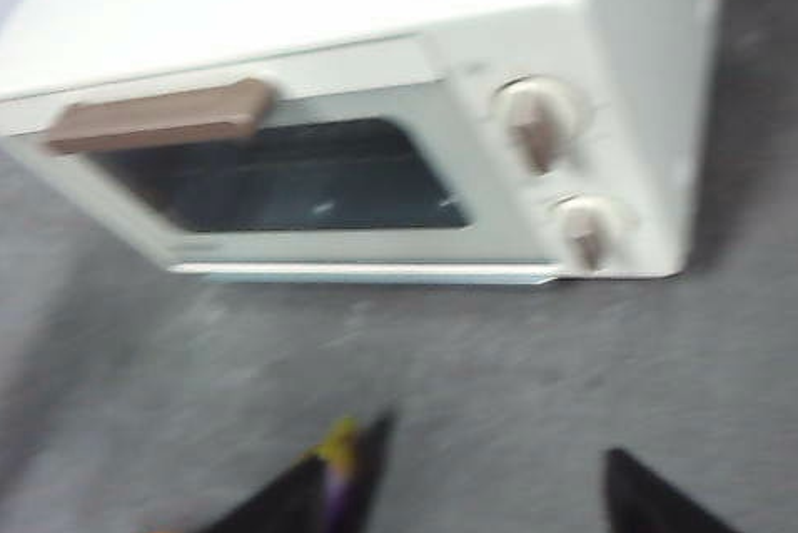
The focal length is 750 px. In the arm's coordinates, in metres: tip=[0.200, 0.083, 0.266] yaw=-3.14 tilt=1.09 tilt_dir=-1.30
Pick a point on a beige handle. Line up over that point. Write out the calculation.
Beige handle: at (222, 112)
Going straight down, the gripper lands: below the image
Offset right in the image ≈ -0.130 m
Offset up in the image ≈ 0.199 m
Image right, in the arm's axes = (cos(yaw), sin(yaw)) = (cos(-3.14), sin(-3.14)) = (-1.000, -0.002)
Image up, in the arm's axes = (-sin(yaw), cos(yaw)) = (0.002, -1.000)
Move = offset right × image right + offset up × image up = -0.130 × (-1.000, -0.002) + 0.199 × (0.002, -1.000) = (0.130, -0.199) m
Goal = tip + move = (0.200, 0.083) + (0.130, -0.199) = (0.330, -0.116) m
Distance to move = √(0.130² + (-0.199)²) = 0.238 m
Lined up before moving (within 0.02 m)? 0.238 ≥ 0.02, so no
